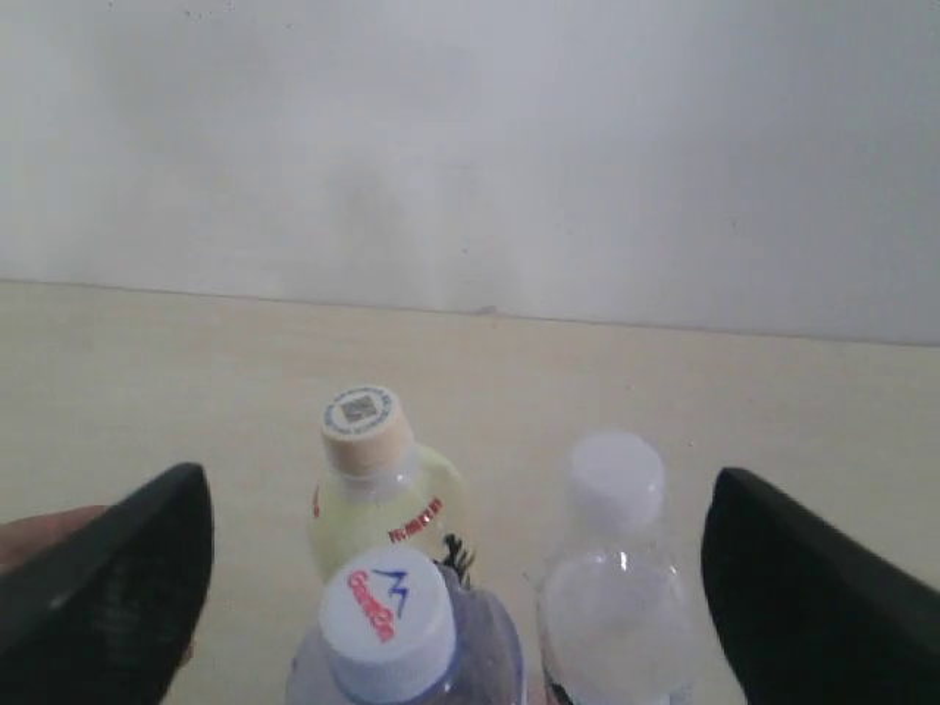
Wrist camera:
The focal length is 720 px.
Question: How far to go forward till I'm level with the logo-capped bottle at (384, 616) (centimetres)? Just the number.
Answer: 3.7

Question: State the up/down offset of the cream bottle at (389, 516) from the gripper's pointing line in the tool frame. Answer in centimetres. Just the number. Positive means down.
Answer: 8.4

Question: What is the depth gap between the gripper fingertips and the white-capped bottle at (614, 485), along the approach direction only (centimetres)? Just the number.
Answer: 9.6

Question: Do we move right or left to line up with the cream bottle at (389, 516)?
Answer: left

